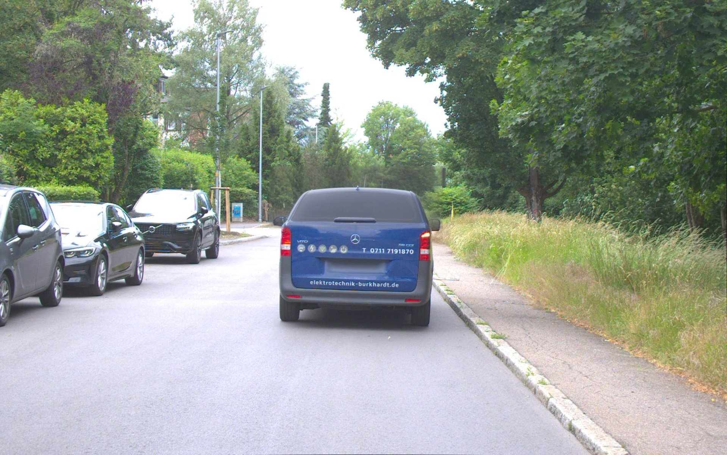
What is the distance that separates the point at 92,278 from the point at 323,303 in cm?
557

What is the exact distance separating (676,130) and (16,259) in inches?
385

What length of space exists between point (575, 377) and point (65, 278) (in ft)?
27.7

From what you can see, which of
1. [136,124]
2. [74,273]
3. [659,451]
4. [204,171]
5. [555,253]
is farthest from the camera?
[204,171]

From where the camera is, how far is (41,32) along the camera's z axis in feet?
150

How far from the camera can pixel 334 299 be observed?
14.7m

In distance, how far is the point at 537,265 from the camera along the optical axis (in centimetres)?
2153

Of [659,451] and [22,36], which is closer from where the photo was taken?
[659,451]

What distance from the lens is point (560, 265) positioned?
61.4 feet

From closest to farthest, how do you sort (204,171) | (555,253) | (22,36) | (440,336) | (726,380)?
(726,380)
(440,336)
(555,253)
(22,36)
(204,171)

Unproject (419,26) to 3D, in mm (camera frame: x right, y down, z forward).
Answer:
(2515, -8370, 55794)

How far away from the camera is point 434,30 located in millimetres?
55492

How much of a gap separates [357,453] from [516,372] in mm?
4280

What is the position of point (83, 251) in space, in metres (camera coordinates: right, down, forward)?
(-4.16, 0.43, 19.44)

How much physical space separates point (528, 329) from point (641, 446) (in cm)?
747

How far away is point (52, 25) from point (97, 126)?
1277cm

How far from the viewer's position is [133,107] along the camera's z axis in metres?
45.5

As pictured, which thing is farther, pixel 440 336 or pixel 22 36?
pixel 22 36

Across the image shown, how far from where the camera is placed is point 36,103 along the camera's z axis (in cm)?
4206

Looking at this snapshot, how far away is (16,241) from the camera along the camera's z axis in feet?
48.5

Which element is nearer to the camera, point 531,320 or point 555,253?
point 531,320

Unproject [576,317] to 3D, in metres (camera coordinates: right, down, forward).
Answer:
(2.84, 1.24, 17.13)

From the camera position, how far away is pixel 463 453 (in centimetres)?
803
